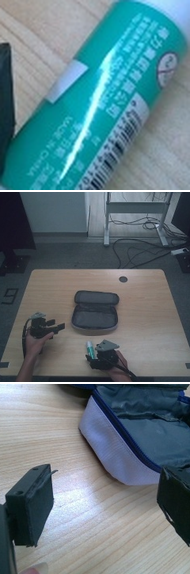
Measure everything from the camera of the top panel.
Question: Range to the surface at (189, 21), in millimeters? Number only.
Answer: 112

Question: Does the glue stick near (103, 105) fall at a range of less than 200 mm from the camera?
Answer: Yes

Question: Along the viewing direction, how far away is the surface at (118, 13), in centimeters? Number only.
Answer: 11.0

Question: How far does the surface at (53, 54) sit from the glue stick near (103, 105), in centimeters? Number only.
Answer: 3.7

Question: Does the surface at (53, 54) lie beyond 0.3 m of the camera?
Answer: No

